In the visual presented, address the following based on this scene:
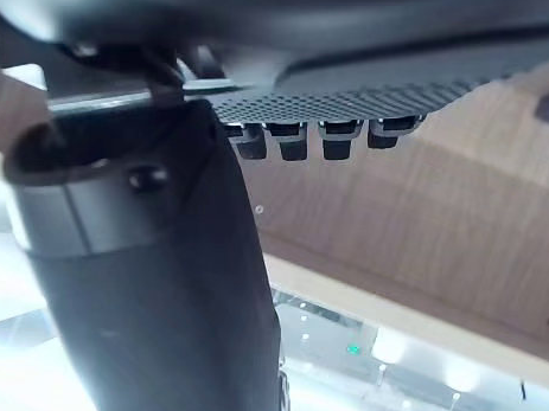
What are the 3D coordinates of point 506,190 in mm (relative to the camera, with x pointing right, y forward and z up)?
(277, 407, 18)

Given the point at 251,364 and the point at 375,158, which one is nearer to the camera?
the point at 251,364

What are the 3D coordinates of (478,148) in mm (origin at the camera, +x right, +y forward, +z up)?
(243, 411, 68)

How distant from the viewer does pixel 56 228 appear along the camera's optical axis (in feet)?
0.155

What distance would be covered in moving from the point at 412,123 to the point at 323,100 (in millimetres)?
64

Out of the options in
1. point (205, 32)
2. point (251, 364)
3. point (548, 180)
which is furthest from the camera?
point (548, 180)

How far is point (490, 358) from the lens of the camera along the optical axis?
0.189m

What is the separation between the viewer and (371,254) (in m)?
0.412

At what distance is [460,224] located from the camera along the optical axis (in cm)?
40.9

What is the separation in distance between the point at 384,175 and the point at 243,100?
0.373m

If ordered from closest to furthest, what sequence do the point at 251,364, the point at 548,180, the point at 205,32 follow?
the point at 205,32, the point at 251,364, the point at 548,180

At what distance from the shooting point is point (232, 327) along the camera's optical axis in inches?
2.46

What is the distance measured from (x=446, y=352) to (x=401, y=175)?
0.257 meters

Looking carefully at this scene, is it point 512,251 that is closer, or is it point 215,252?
point 215,252

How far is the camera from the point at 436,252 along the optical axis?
0.410m

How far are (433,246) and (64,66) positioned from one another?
42.3 centimetres

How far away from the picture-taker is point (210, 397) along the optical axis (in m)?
0.060

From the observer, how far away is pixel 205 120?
6.2 cm

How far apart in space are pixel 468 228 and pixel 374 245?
0.115m

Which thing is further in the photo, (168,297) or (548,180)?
(548,180)

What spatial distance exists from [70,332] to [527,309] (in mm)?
493

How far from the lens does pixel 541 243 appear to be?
404mm

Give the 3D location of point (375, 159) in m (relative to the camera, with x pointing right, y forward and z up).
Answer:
(0.120, 0.416, 0.054)
